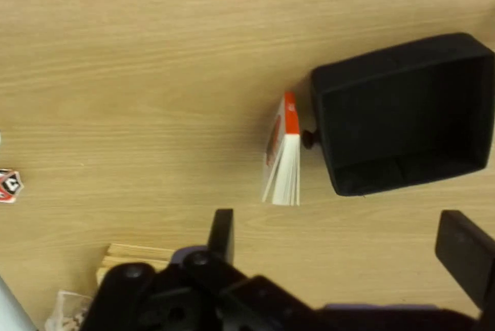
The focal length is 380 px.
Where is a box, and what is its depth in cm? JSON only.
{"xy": [401, 62], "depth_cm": 37.0}
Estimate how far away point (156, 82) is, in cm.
43.3
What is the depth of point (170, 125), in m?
0.46
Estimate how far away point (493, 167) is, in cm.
48.6
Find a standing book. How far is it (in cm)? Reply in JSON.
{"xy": [287, 150], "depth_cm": 36.9}
